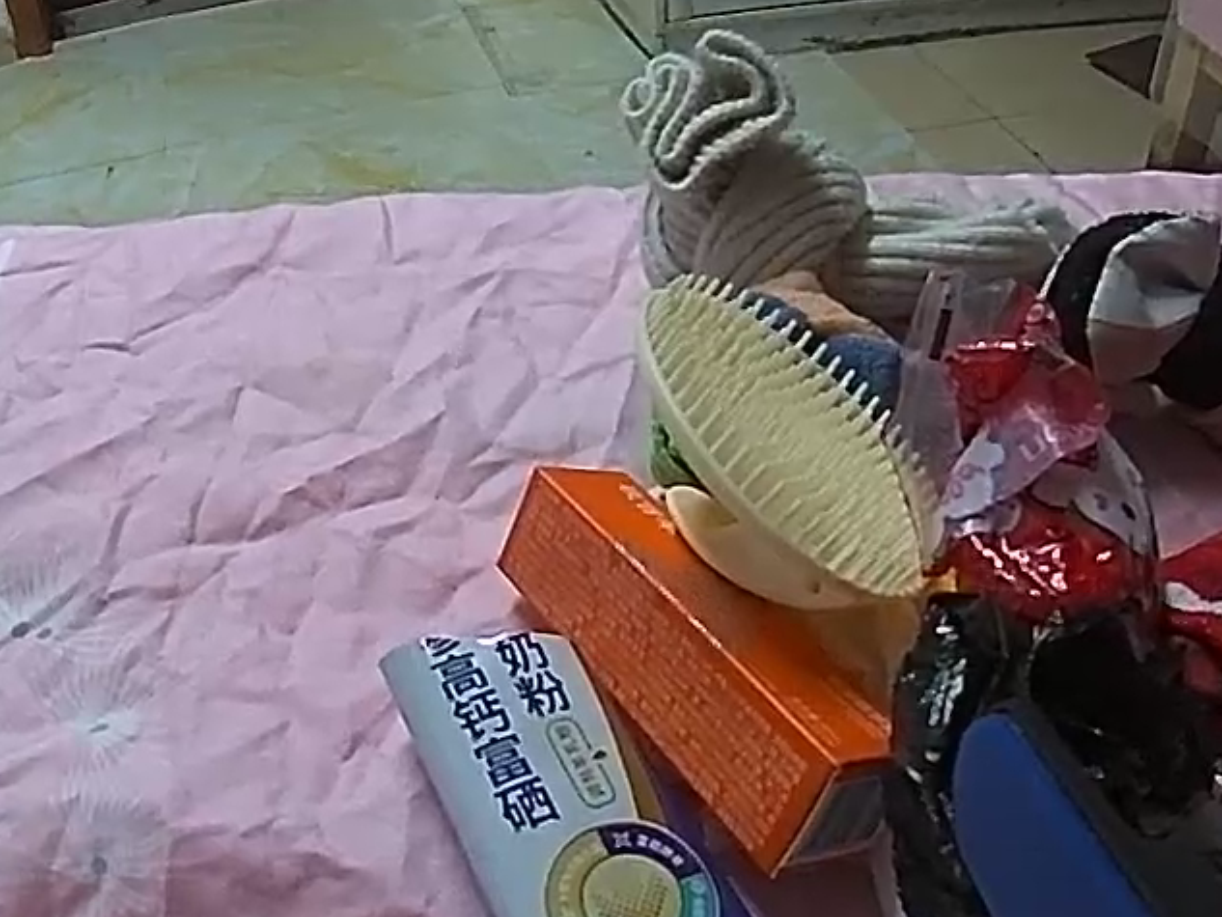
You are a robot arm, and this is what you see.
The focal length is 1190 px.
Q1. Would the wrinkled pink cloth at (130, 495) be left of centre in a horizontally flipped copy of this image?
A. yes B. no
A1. B.

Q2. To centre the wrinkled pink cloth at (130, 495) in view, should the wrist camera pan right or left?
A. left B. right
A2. A.

